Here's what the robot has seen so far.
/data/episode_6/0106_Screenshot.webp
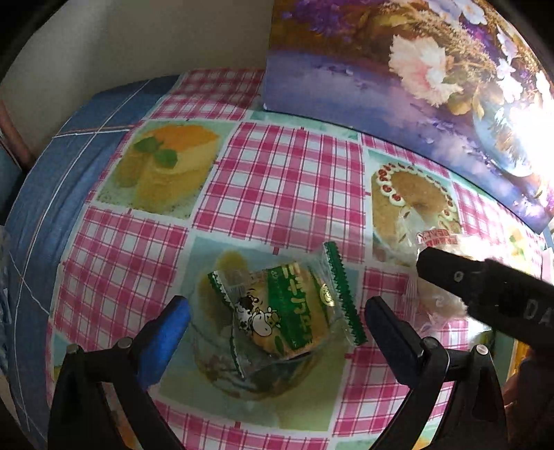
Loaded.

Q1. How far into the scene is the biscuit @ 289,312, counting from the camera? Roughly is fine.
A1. around 10 centimeters

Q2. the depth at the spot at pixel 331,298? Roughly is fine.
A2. around 12 centimeters

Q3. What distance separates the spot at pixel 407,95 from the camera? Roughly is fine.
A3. around 14 centimeters

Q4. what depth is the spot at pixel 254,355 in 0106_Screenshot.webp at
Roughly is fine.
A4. around 11 centimeters

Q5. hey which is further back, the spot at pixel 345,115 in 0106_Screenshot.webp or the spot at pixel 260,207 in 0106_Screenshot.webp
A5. the spot at pixel 345,115 in 0106_Screenshot.webp

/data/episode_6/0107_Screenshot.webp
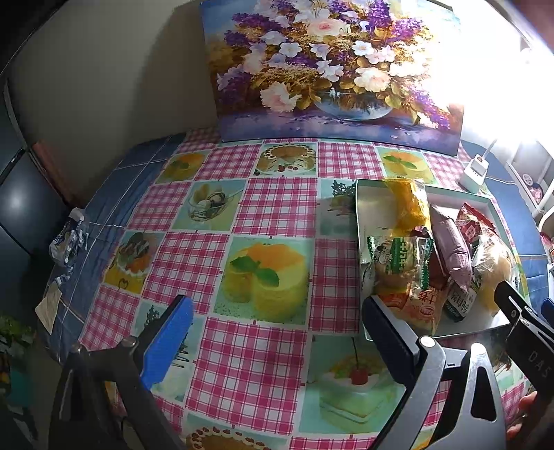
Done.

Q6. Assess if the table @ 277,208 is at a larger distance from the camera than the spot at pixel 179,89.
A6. nope

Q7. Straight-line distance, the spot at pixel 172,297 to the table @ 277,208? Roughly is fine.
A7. around 21 centimeters

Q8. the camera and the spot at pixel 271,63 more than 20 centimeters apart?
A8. yep

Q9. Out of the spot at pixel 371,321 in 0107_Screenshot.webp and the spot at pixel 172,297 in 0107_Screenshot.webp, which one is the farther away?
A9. the spot at pixel 172,297 in 0107_Screenshot.webp

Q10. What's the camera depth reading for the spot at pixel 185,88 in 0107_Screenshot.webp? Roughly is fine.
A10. around 47 centimeters

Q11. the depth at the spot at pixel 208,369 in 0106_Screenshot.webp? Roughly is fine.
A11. around 11 centimeters

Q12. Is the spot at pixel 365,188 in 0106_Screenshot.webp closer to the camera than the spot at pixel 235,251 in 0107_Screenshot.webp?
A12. yep

